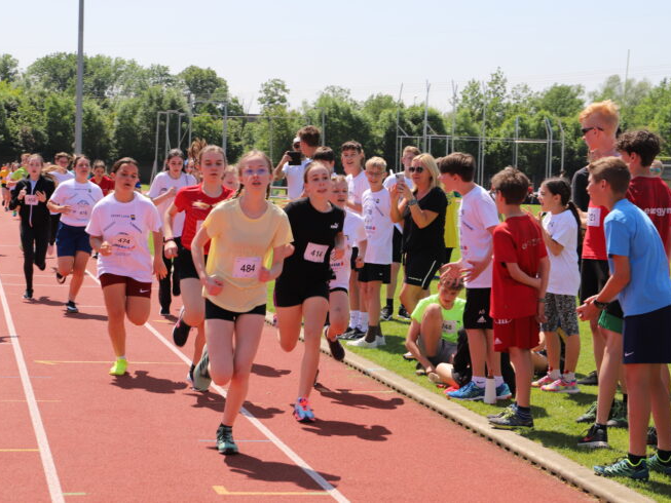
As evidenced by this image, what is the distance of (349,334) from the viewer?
11745 mm

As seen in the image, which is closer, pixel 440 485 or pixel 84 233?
pixel 440 485

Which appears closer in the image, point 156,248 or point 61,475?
point 61,475

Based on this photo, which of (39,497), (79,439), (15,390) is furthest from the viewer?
(15,390)

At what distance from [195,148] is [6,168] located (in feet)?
117

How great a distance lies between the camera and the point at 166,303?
44.3 ft

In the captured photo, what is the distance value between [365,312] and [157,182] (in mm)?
3938

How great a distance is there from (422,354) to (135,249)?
3.04 metres

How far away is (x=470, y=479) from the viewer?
615 cm

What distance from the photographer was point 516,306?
712 centimetres

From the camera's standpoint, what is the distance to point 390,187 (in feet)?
39.2

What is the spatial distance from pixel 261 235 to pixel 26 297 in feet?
29.4

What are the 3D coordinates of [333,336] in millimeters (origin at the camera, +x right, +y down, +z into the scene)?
(-19, 789, 8766)

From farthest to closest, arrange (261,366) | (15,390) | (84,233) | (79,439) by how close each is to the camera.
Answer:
(84,233) → (261,366) → (15,390) → (79,439)

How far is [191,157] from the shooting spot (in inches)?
491

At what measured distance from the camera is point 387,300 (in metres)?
13.5

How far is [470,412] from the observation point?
788 centimetres

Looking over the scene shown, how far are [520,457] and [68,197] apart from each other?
9.28 meters

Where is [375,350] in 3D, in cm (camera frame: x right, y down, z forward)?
(46, 115, 1089)

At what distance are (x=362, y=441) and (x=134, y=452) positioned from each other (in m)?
1.70

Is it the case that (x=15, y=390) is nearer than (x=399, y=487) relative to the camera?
No

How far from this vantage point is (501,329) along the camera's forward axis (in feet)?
23.5

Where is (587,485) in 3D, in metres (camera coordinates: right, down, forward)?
(1.56, 1.44, 5.83)
